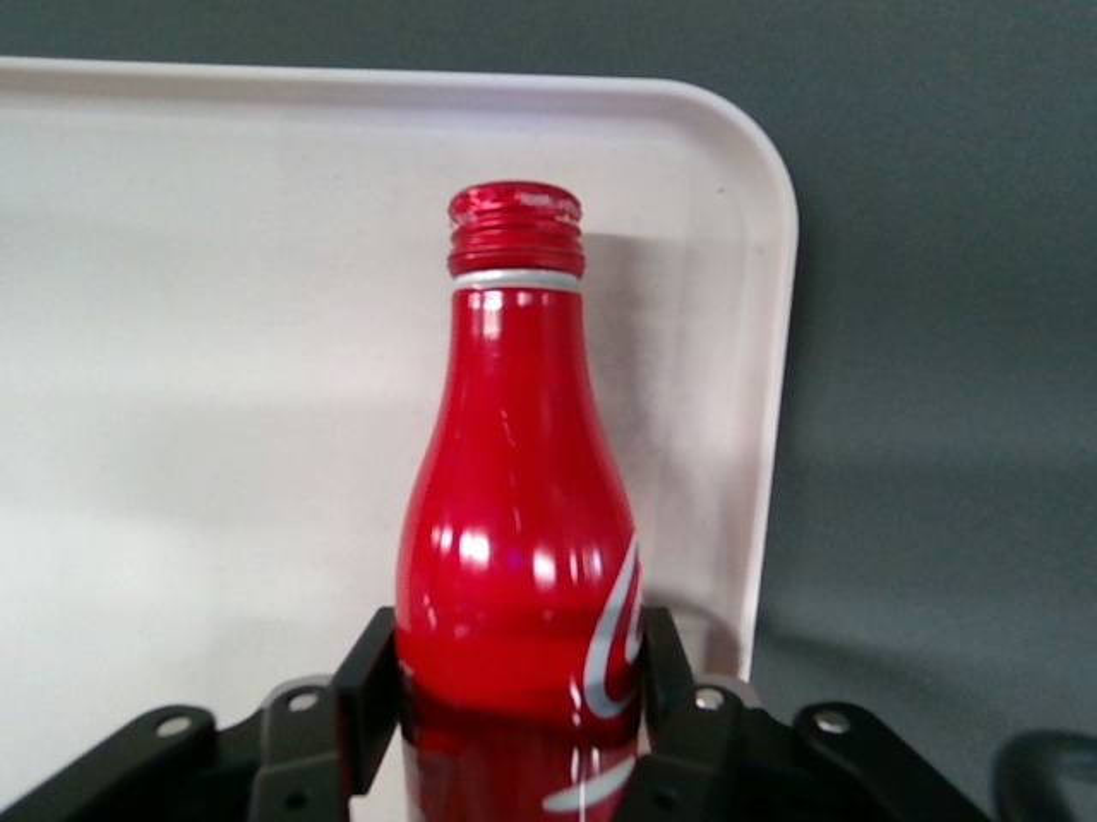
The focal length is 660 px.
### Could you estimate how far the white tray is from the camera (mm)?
181 mm

